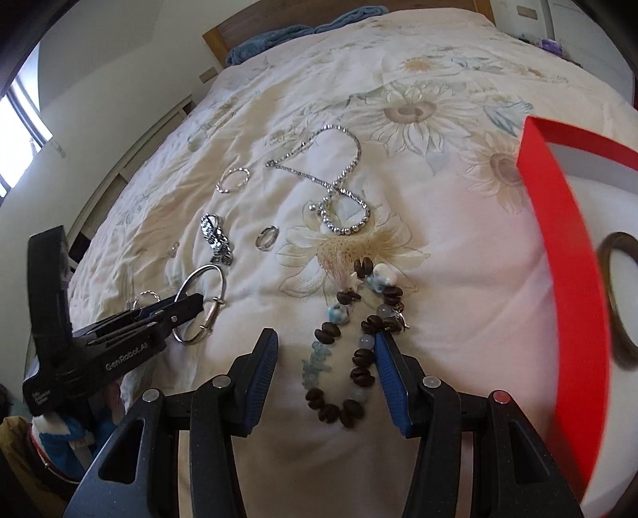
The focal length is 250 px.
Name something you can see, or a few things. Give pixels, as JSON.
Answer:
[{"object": "red box", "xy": [567, 255]}, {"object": "brown bangle", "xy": [616, 294]}, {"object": "brown-and-blue beaded bracelet", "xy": [351, 351]}]

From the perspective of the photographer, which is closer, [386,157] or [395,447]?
[395,447]

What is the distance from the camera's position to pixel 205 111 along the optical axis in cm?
68.2

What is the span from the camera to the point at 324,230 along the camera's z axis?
0.493ft

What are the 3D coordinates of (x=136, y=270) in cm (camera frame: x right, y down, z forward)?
(-21.8, -0.1, 22.4)

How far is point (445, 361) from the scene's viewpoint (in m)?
0.092

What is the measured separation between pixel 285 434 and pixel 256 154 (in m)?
0.272

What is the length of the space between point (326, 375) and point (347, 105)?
263mm

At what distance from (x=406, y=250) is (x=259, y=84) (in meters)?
0.752

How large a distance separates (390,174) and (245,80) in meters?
1.077

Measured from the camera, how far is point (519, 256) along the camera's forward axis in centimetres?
9.6

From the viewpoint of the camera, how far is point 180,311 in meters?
0.163

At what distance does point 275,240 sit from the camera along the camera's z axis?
0.547ft

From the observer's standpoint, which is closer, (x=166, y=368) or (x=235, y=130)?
(x=166, y=368)

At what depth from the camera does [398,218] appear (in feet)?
0.442

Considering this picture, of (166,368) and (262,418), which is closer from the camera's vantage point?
(262,418)

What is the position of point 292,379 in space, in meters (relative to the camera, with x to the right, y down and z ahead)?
(-0.016, 0.054, 0.115)

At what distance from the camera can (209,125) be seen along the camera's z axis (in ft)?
1.462
